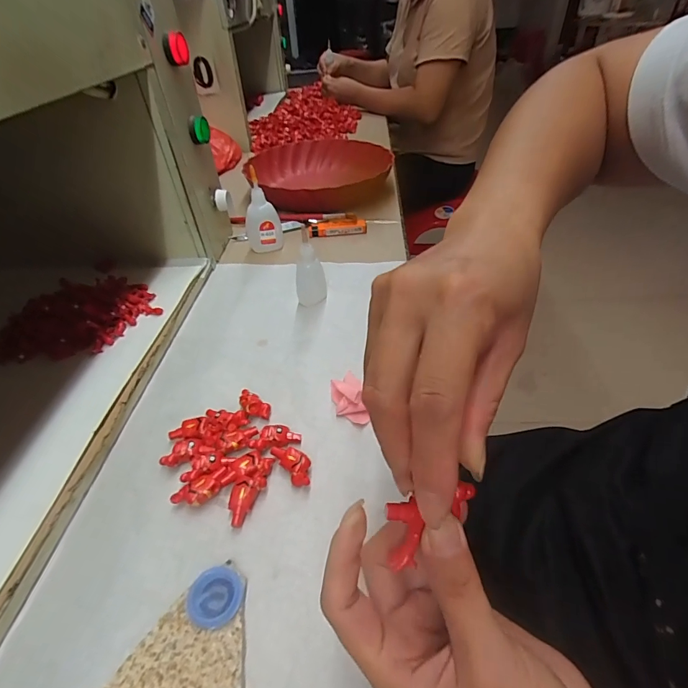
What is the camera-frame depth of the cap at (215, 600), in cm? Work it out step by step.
Opposite edges: (215, 566), (215, 629)
Physical size parallel to the image plane ≈ 3.5 cm
Size in the image = 629 - 566 = 63 px
Focal length ≈ 400 px
Depth = focal length * physical size / size in the image = 400 * 3.5 / 63 = 22.2 cm
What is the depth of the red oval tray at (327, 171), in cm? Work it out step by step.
Opposite edges: (243, 173), (389, 173)
Physical size parallel to the image plane ≈ 25.4 cm
Size in the image = 389 - 243 = 146 px
Depth = focal length * physical size / size in the image = 400 * 25.4 / 146 = 69.6 cm
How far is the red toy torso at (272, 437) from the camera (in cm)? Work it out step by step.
Opposite edges: (249, 446), (301, 436)
Physical size parallel to the image plane ≈ 4.0 cm
Size in the image = sqrt((301 - 249)^2 + (446 - 436)^2) = 53 px
Depth = focal length * physical size / size in the image = 400 * 4.0 / 53 = 30.2 cm
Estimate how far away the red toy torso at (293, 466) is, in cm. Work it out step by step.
Opposite edges: (277, 447), (305, 487)
Physical size parallel to the image plane ≈ 3.5 cm
Size in the image = sqrt((305 - 277)^2 + (487 - 447)^2) = 49 px
Depth = focal length * physical size / size in the image = 400 * 3.5 / 49 = 28.6 cm
